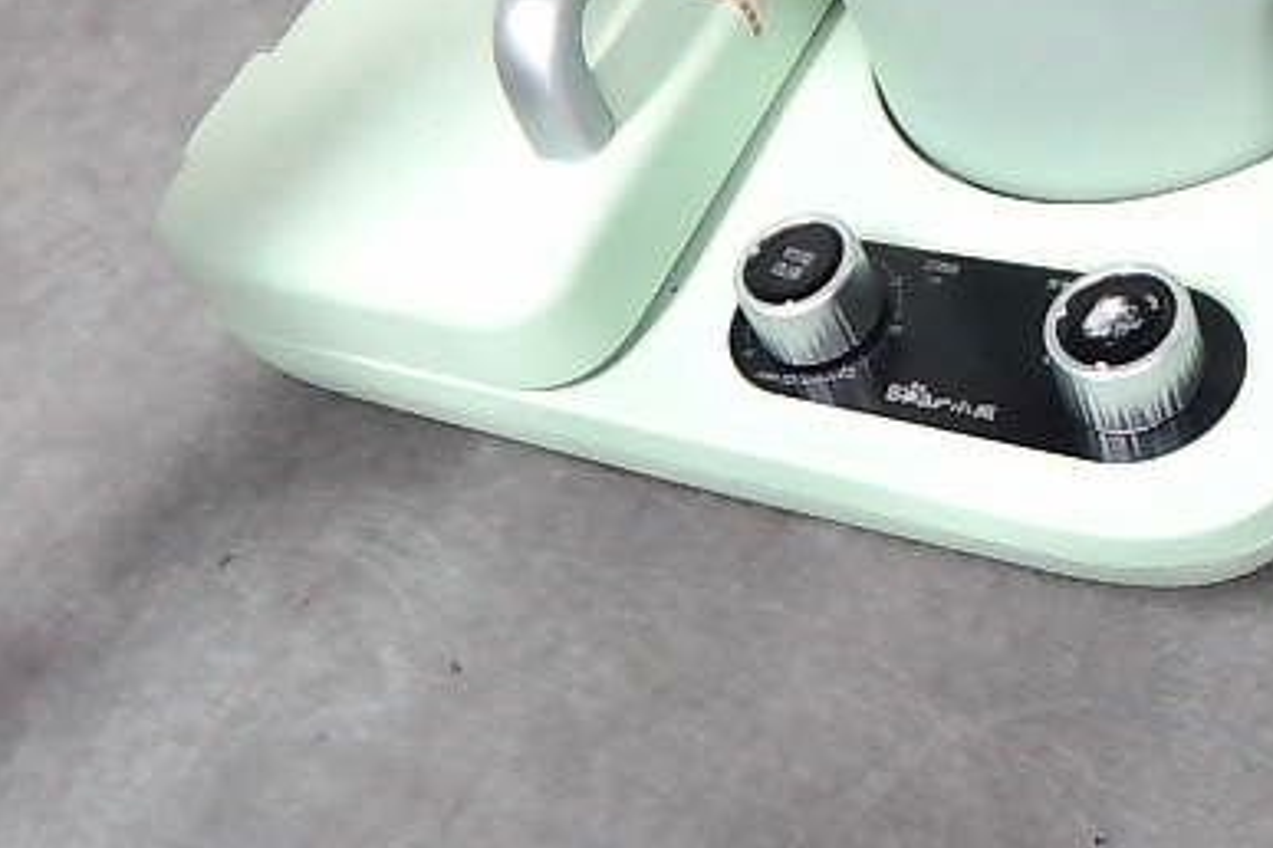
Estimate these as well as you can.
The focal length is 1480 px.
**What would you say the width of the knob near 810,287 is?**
3.3 cm

